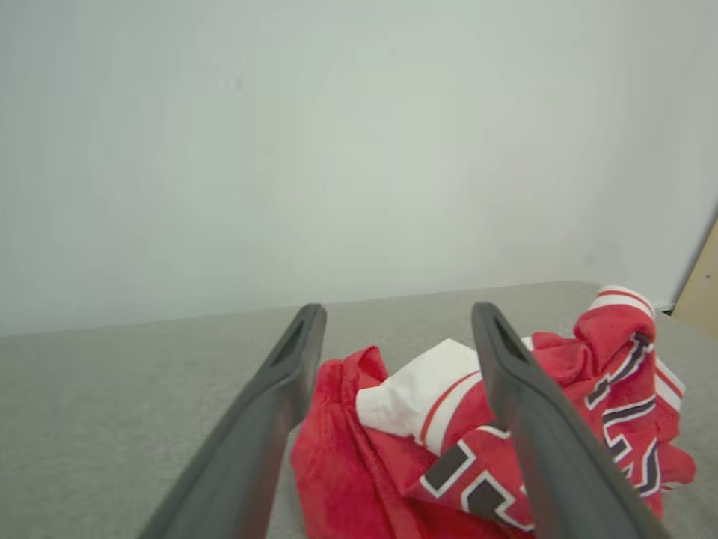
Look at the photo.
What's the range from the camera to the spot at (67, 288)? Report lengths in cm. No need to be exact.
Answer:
Around 56cm.
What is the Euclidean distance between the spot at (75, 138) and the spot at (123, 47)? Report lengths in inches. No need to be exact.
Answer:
Estimated: 5in.
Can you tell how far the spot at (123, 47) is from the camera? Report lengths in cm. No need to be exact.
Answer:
Close to 46cm.
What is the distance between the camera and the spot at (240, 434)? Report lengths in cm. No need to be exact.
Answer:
It's about 7cm away.
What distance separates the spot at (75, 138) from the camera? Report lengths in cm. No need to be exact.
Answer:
Close to 49cm.
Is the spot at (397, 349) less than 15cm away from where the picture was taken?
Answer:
no
